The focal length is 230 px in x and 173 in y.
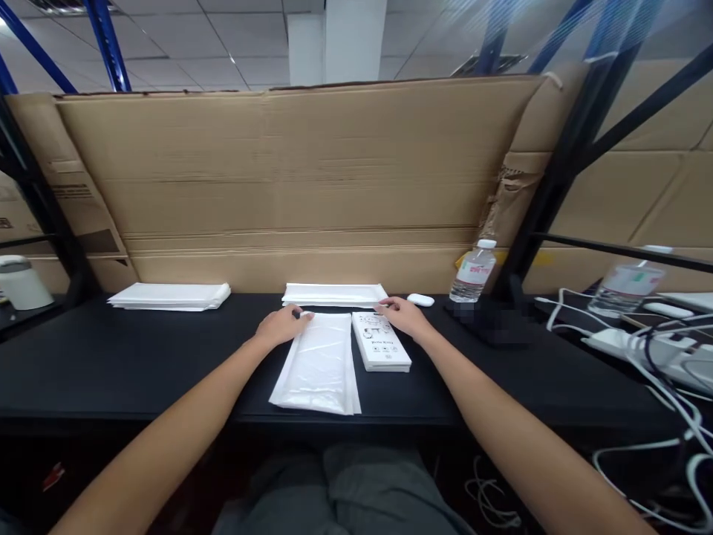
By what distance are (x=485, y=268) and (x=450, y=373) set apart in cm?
36.6

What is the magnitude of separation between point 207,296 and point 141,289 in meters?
0.18

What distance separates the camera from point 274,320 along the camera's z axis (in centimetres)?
40.6

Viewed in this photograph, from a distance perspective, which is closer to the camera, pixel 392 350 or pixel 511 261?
pixel 392 350

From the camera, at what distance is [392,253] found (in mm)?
625

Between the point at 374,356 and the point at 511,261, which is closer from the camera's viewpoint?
the point at 374,356

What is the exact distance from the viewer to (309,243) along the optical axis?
57.3 centimetres

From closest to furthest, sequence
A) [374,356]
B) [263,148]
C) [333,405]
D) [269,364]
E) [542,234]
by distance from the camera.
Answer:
[333,405]
[269,364]
[374,356]
[263,148]
[542,234]

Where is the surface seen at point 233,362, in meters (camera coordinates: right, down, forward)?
(-0.176, 0.182, 0.304)

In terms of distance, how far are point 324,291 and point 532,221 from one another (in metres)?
0.53

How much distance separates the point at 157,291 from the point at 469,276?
77.1 cm

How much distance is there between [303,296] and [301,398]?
0.30 meters

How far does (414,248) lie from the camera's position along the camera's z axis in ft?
2.09

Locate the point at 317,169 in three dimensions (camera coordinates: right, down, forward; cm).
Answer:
(-8.8, -28.8, 49.6)

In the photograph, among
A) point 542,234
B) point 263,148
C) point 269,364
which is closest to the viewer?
point 269,364

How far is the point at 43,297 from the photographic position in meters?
0.43

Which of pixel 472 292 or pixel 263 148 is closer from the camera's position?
pixel 263 148

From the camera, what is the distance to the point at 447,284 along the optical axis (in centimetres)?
69.6

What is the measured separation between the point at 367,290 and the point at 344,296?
71mm

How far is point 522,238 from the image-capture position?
2.131ft

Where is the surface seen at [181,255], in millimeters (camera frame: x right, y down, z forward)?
(-460, -42, 519)

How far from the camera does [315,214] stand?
54.4 cm

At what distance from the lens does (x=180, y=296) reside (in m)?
0.49
